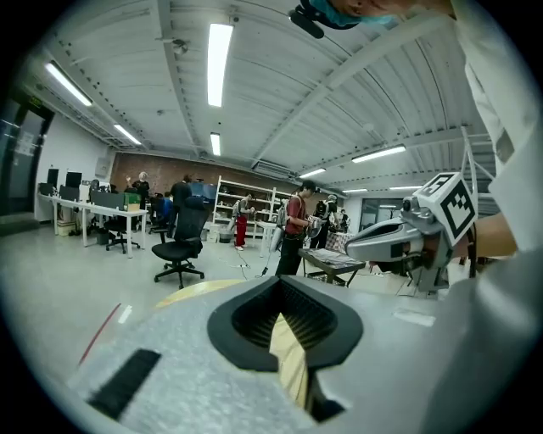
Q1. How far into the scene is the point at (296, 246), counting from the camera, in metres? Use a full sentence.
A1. In this image, the depth of the point at (296, 246) is roughly 1.678 metres.

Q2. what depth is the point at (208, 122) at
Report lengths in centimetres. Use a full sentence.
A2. The estimated depth of the point at (208, 122) from the camera is 239.2 centimetres.

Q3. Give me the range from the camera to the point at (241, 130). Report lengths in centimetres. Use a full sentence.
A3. Seen from the camera, the point at (241, 130) lies at a depth of 271.2 centimetres.

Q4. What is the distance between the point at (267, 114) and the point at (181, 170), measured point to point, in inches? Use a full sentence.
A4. The segment joining the point at (267, 114) and the point at (181, 170) has a length of 150.7 inches.

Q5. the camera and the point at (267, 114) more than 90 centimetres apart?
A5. Yes.

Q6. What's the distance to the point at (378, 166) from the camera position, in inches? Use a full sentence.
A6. The estimated depth of the point at (378, 166) from the camera is 120.3 inches.

